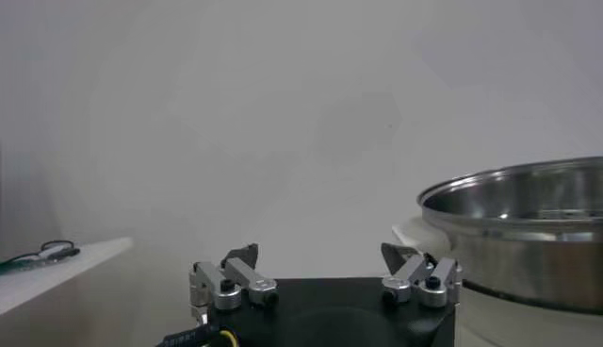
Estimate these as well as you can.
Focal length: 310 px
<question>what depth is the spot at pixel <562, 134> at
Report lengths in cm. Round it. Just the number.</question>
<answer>65</answer>
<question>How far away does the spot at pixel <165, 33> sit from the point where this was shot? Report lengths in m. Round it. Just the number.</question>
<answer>0.66</answer>
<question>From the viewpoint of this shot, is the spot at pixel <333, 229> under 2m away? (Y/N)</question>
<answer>Y</answer>
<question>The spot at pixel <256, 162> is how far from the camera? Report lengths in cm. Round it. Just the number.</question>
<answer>68</answer>
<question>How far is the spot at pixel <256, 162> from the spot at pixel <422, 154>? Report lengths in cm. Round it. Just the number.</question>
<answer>36</answer>
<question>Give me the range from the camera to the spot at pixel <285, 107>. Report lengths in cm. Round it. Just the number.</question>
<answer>67</answer>
